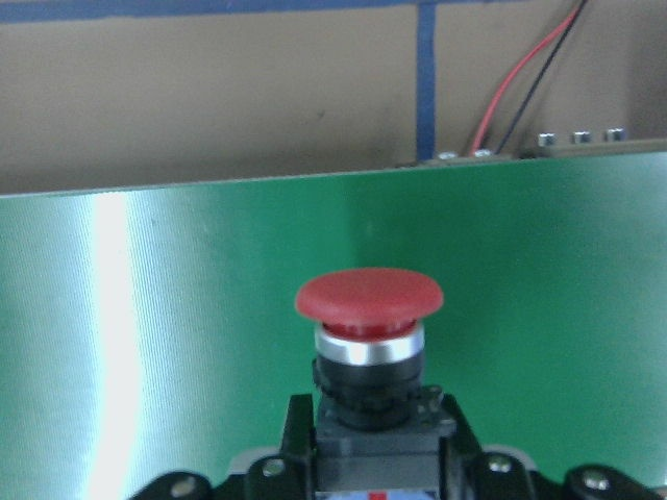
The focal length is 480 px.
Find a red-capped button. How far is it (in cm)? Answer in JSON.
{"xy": [365, 302], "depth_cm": 13.9}
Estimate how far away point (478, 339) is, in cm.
19.6
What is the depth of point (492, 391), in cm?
20.0
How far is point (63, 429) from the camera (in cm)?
19.9
